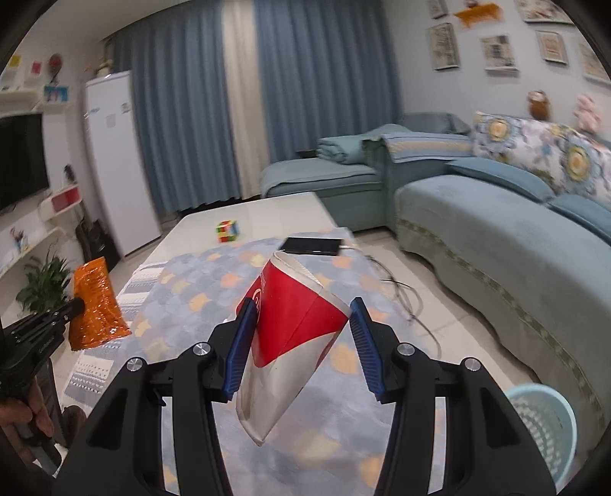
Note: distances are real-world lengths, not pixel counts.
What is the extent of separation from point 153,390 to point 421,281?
1.160m

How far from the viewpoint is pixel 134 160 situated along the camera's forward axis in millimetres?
1555

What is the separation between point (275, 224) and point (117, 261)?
1843mm

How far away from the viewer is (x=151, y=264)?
67.6 centimetres

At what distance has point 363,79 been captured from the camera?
1949 millimetres

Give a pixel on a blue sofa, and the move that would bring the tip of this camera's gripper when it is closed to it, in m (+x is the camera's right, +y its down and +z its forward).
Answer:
[497, 244], offset (0.640, -0.047, 0.465)

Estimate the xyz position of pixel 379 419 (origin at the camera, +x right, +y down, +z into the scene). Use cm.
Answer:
(8.9, 20.7, 21.8)

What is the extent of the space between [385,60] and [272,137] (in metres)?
1.573

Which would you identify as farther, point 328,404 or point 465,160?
point 465,160

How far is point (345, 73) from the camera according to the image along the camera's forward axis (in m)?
1.880

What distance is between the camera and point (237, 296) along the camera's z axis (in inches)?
18.90

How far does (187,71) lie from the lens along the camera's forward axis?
1566mm

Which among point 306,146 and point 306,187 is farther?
point 306,146

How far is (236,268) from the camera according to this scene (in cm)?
57.6

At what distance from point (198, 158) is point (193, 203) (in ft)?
1.541

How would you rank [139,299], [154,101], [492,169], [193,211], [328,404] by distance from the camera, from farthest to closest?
1. [193,211]
2. [154,101]
3. [492,169]
4. [139,299]
5. [328,404]

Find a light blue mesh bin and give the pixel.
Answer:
[542, 427]

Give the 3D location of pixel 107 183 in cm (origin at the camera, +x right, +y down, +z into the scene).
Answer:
(-167.5, -55.0, 141.6)

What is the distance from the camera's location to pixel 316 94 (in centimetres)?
194.6
